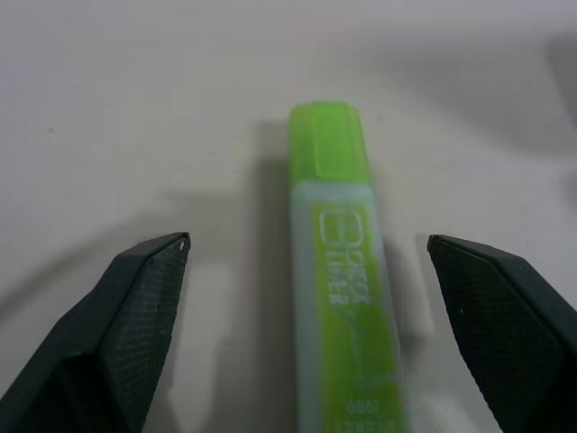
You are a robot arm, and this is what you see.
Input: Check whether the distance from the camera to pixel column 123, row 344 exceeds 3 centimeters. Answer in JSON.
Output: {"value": true}
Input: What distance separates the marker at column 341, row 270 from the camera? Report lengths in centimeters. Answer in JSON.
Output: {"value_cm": 8.6}
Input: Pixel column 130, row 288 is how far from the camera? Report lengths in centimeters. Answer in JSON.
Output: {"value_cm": 6.6}
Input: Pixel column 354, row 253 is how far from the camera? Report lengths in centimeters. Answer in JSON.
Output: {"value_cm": 8.9}
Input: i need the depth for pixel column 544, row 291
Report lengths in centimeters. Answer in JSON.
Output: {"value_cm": 6.6}
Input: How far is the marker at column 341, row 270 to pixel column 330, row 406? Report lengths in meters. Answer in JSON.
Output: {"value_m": 0.030}
